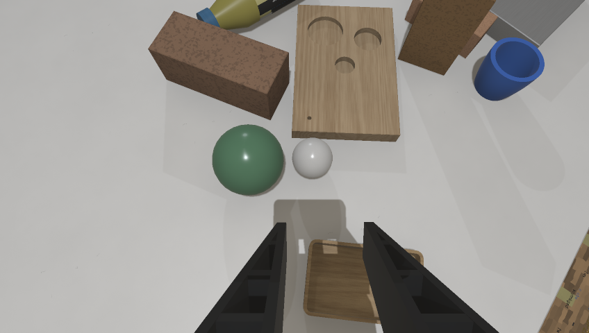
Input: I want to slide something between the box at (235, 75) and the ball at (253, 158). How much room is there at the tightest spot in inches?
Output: 1.1 inches
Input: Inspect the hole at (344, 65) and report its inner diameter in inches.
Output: 0.9 inches
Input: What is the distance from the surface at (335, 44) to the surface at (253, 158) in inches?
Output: 7.1 inches
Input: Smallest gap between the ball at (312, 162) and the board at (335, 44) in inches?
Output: 0.4 inches
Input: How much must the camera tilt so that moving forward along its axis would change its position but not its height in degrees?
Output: 71 deg
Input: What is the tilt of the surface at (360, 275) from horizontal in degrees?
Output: 0 deg
